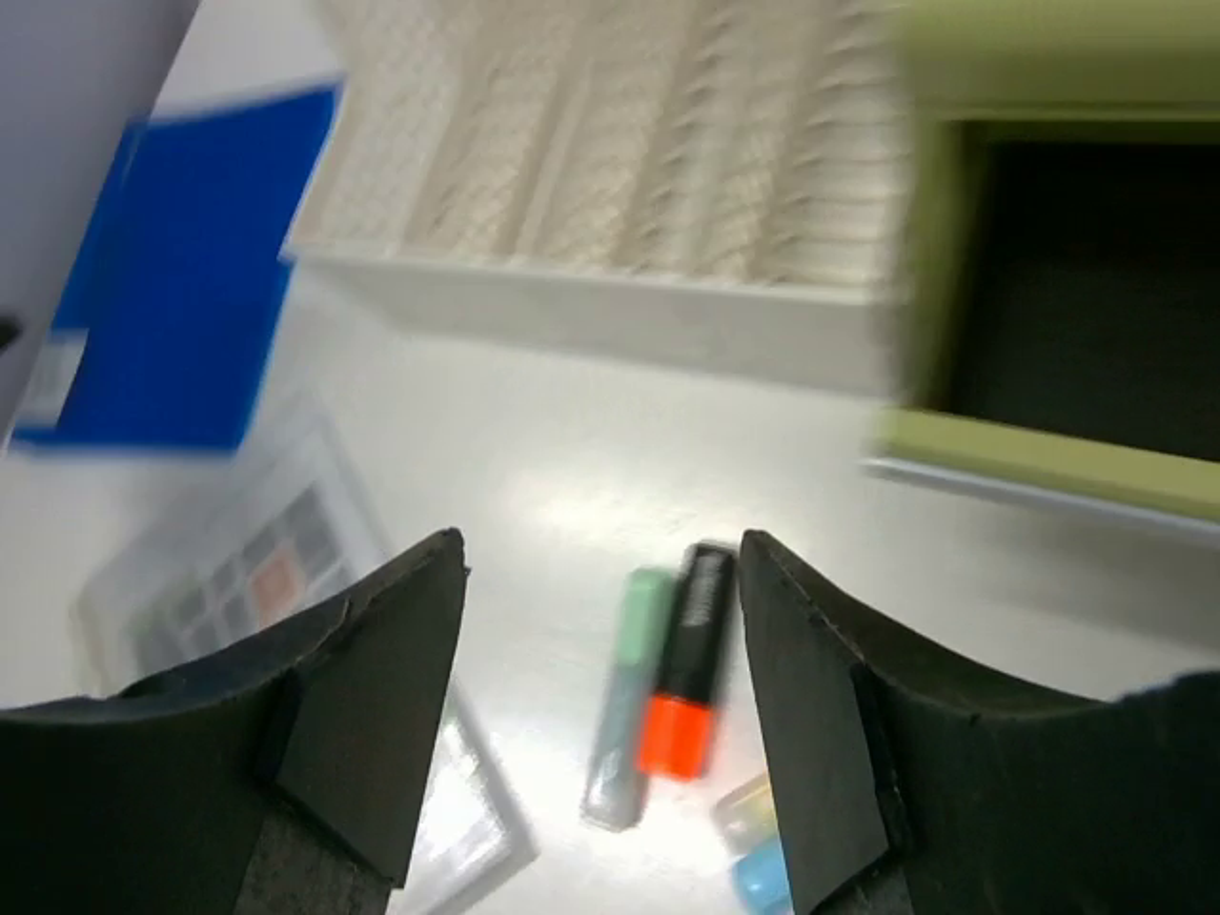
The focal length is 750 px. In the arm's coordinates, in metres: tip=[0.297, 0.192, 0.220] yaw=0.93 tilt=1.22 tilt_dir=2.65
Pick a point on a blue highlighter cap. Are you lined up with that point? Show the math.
Blue highlighter cap: at (759, 875)
Spot straight below the gripper: (797, 632)
Offset right in the picture ≈ -0.020 m
Offset up in the picture ≈ -0.099 m
Picture right, in the arm's axes = (cos(yaw), sin(yaw)) = (cos(0.93), sin(0.93)) = (0.598, 0.802)
Picture up, in the arm's axes = (-sin(yaw), cos(yaw)) = (-0.802, 0.598)
Move = offset right × picture right + offset up × picture up = -0.020 × (0.598, 0.802) + (-0.099) × (-0.802, 0.598) = (0.067, -0.075) m
New position = tip + move = (0.297, 0.192) + (0.067, -0.075) = (0.364, 0.117) m
Distance to move = √(0.067² + (-0.075)²) = 0.101 m
Lined up (within 0.02 m)? 0.101 ≥ 0.02, so no
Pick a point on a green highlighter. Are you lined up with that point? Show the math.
Green highlighter: at (612, 805)
Spot straight below the gripper: (797, 632)
Offset right in the picture ≈ -0.087 m
Offset up in the picture ≈ -0.075 m
Picture right, in the arm's axes = (cos(yaw), sin(yaw)) = (cos(0.93), sin(0.93)) = (0.598, 0.802)
Picture up, in the arm's axes = (-sin(yaw), cos(yaw)) = (-0.802, 0.598)
Move = offset right × picture right + offset up × picture up = -0.087 × (0.598, 0.802) + (-0.075) × (-0.802, 0.598) = (0.008, -0.115) m
New position = tip + move = (0.297, 0.192) + (0.008, -0.115) = (0.305, 0.077) m
Distance to move = √(0.008² + (-0.115)²) = 0.115 m
Lined up (within 0.02 m)? 0.115 ≥ 0.02, so no
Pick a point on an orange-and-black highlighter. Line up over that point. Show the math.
Orange-and-black highlighter: at (679, 715)
Spot straight below the gripper: (797, 632)
Offset right in the picture ≈ -0.049 m
Offset up in the picture ≈ -0.036 m
Picture right, in the arm's axes = (cos(yaw), sin(yaw)) = (cos(0.93), sin(0.93)) = (0.598, 0.802)
Picture up, in the arm's axes = (-sin(yaw), cos(yaw)) = (-0.802, 0.598)
Move = offset right × picture right + offset up × picture up = -0.049 × (0.598, 0.802) + (-0.036) × (-0.802, 0.598) = (0.000, -0.061) m
New position = tip + move = (0.297, 0.192) + (0.000, -0.061) = (0.297, 0.131) m
Distance to move = √(0.000² + (-0.061)²) = 0.061 m
Lined up to begin with (within 0.02 m)? 0.061 ≥ 0.02, so no
